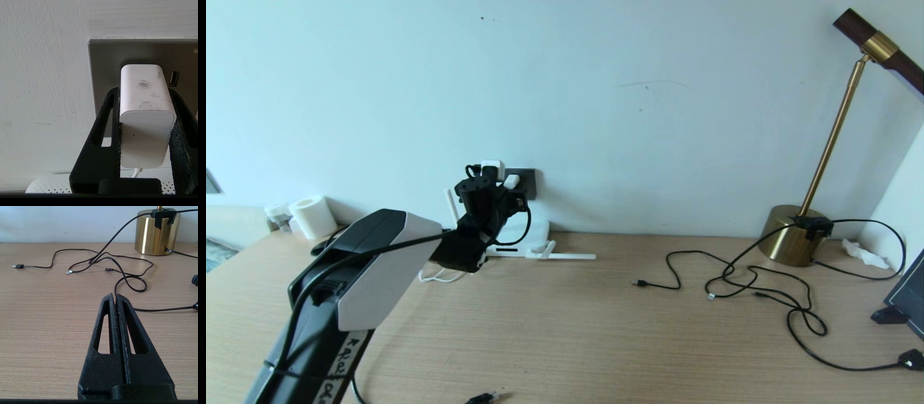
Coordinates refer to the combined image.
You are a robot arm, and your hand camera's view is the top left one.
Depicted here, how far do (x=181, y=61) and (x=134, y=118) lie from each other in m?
0.059

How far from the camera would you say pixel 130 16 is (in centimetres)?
11.3

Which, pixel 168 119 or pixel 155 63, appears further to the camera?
pixel 155 63

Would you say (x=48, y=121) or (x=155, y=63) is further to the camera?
(x=48, y=121)

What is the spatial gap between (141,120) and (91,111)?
0.072 metres

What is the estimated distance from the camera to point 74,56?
132mm

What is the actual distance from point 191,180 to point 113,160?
32mm

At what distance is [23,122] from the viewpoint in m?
0.174

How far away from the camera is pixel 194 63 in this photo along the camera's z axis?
11.8 cm

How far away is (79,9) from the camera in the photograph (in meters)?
0.114

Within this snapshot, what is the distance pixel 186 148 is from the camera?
73 mm

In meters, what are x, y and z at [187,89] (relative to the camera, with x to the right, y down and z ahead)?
(0.070, -0.007, 0.131)

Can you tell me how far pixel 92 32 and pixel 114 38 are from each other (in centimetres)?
1.5

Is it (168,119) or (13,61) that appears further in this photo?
(13,61)

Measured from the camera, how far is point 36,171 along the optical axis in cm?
21.9

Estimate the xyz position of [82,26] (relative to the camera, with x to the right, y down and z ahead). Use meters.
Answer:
(-0.010, -0.047, 0.120)

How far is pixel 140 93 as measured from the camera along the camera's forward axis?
0.328ft
